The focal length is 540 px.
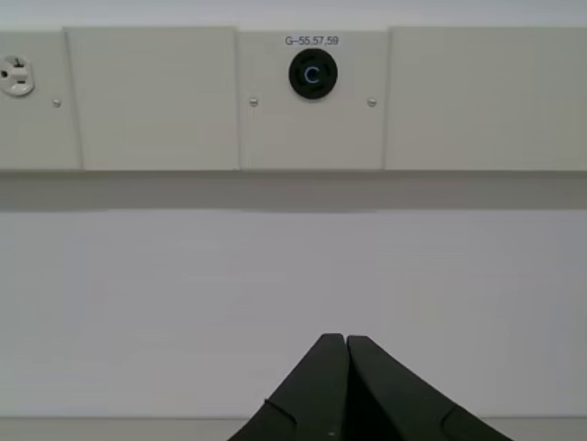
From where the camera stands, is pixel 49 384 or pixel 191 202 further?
pixel 49 384

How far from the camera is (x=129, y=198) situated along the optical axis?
561 millimetres

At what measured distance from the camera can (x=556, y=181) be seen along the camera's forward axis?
0.554 m

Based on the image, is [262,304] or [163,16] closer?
[163,16]

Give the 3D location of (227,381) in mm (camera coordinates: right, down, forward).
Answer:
(-76, 189, 629)

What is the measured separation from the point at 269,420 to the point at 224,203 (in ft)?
1.644

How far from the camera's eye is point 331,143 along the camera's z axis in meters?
0.496

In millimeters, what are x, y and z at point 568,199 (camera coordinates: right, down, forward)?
(283, -21, 560)

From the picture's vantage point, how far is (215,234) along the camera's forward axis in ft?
1.881

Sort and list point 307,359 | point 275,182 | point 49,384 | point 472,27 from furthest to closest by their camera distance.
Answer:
point 49,384
point 275,182
point 472,27
point 307,359

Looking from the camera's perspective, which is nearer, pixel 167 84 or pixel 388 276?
pixel 167 84

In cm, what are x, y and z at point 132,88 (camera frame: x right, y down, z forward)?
(-13.9, -11.3, 48.0)

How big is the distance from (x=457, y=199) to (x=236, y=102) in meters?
0.245

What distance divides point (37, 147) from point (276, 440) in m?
0.500

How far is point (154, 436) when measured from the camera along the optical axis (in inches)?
24.02

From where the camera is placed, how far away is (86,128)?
19.38 inches

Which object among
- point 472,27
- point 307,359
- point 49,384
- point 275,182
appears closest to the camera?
point 307,359

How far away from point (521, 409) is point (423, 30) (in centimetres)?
45.4

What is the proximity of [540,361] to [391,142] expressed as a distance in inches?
13.03

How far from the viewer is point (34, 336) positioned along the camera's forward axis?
2.013 feet

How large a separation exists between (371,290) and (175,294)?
8.45 inches

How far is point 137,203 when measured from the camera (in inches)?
22.16

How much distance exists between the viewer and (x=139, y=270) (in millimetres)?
587
